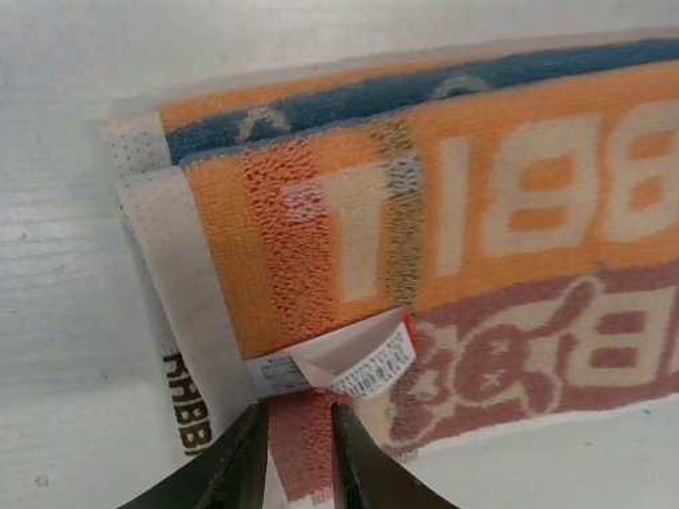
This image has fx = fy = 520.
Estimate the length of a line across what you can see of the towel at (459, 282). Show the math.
Actual size ≈ 12.1 cm
Edges: (424, 65), (483, 427)
Apparent size = √((483 - 424)² + (427 - 65)²) = 367 px
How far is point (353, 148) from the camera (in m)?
0.12
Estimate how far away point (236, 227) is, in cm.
12.7
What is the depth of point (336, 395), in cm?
16.2
